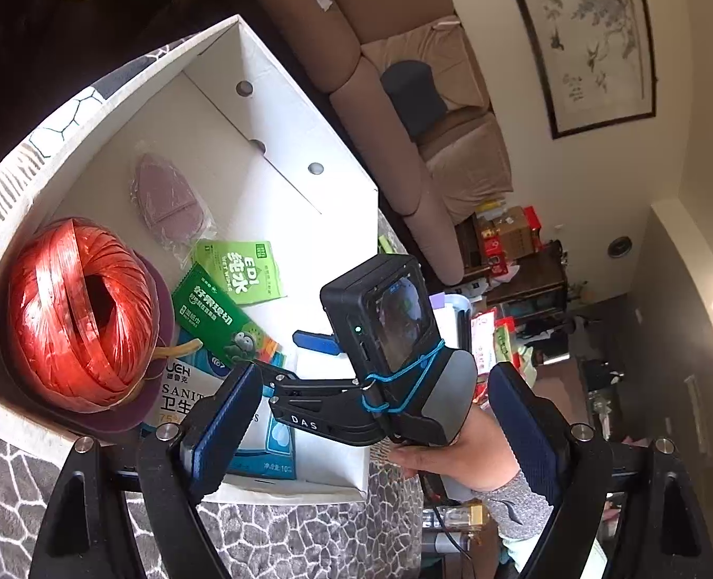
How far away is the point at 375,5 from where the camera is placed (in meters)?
1.03

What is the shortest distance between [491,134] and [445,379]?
1.80m

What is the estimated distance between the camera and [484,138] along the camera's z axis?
1.59 meters

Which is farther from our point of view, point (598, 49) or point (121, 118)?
point (598, 49)

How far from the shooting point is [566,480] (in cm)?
6.0

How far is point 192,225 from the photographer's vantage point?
0.28m

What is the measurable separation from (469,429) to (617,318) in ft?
15.27

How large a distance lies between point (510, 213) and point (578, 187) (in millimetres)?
651

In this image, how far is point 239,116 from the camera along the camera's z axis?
343mm

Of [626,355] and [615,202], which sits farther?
[626,355]

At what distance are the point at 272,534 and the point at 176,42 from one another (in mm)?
581

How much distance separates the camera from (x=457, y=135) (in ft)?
5.27

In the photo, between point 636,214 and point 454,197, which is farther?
point 636,214

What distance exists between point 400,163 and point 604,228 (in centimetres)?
243.6

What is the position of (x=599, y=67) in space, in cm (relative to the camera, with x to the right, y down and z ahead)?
(152.2, -139.9, 124.7)

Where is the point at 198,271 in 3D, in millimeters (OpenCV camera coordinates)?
(-147, -15, 277)

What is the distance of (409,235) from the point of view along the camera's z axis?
150.0 cm

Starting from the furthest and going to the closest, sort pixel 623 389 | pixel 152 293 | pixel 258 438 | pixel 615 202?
1. pixel 623 389
2. pixel 615 202
3. pixel 258 438
4. pixel 152 293

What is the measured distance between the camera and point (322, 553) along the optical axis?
1.006 ft

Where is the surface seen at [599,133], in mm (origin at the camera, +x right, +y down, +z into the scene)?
(1722, -1107, 1639)

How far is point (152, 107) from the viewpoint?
0.811 feet

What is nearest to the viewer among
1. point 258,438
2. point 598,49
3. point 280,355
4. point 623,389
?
point 258,438

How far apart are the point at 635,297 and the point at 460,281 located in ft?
10.00
